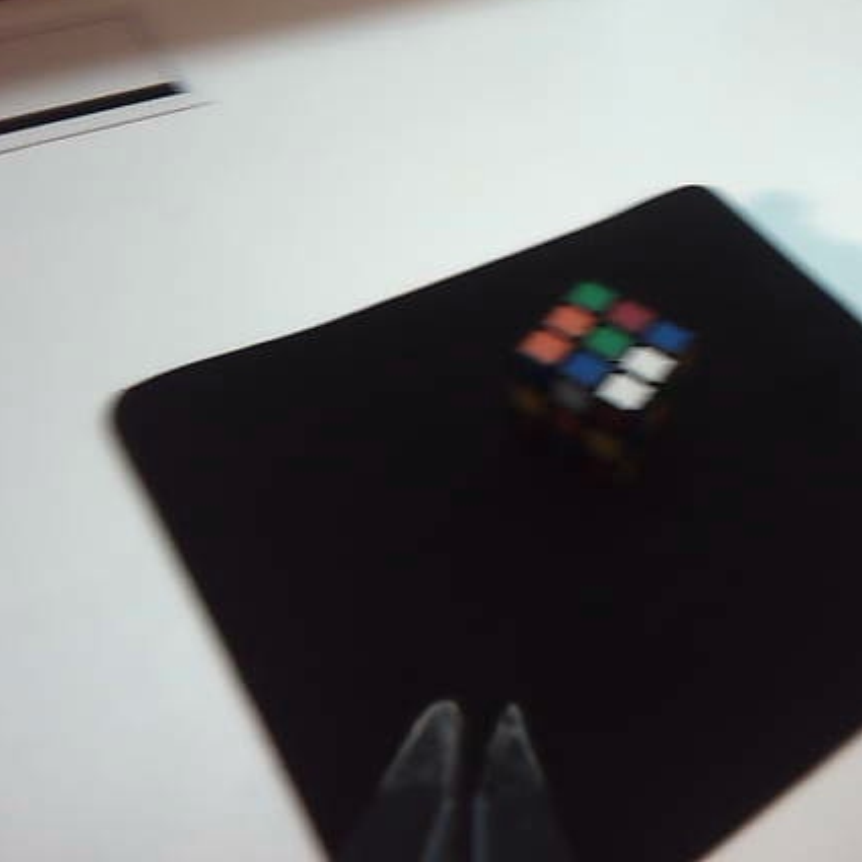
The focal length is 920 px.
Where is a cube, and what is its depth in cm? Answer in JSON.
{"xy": [599, 366], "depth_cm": 38.2}
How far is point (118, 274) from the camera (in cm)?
45.9
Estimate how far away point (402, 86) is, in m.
0.59
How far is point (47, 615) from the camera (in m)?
0.35
